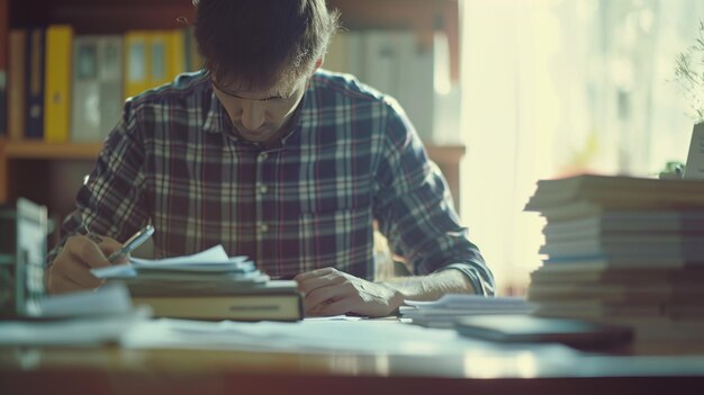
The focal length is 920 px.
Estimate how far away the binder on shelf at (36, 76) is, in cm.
243.4
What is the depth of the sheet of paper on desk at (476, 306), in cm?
111.9
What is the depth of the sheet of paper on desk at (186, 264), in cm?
101.6
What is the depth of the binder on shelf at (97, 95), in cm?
244.5
